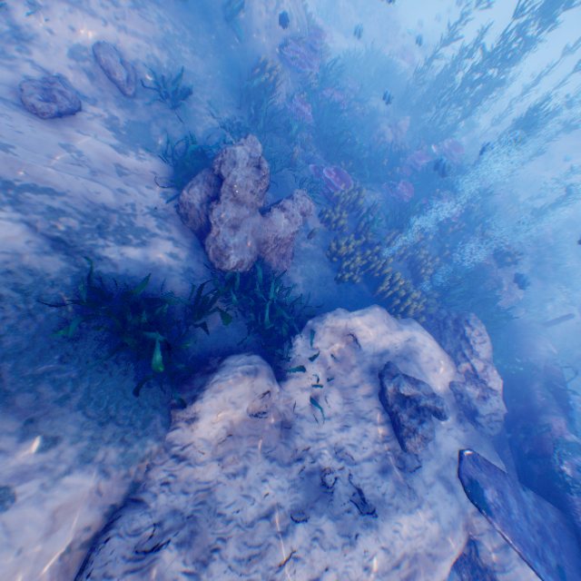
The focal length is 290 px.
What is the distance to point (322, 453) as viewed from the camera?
523 cm

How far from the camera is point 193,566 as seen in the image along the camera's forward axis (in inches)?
136

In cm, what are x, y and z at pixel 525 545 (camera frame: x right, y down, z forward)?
(338, 366, 418)

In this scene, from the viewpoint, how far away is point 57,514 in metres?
3.17

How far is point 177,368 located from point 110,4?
9.44m

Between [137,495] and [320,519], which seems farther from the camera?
[320,519]

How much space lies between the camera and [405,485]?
5363 mm

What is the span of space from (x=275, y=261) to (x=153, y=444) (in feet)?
14.9

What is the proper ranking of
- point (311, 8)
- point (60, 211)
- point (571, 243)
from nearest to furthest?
point (60, 211)
point (571, 243)
point (311, 8)

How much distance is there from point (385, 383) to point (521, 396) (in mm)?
4873

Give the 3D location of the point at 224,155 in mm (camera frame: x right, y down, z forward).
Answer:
(-1280, -2621, 5648)

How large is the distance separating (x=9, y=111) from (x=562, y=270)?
25220mm

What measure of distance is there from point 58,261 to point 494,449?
1067cm

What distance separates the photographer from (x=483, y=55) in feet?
38.4

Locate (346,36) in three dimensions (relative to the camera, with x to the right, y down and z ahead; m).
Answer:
(4.18, -18.98, 21.73)

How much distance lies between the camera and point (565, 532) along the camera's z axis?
480cm

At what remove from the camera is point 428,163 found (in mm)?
13242

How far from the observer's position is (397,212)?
1078 centimetres

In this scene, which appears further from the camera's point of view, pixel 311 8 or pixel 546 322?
pixel 311 8

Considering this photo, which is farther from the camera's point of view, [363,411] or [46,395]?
[363,411]

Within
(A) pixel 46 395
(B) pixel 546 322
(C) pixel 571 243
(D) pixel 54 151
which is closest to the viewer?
(A) pixel 46 395

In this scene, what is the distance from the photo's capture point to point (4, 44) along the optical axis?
644cm

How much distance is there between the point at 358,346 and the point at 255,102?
30.0 feet
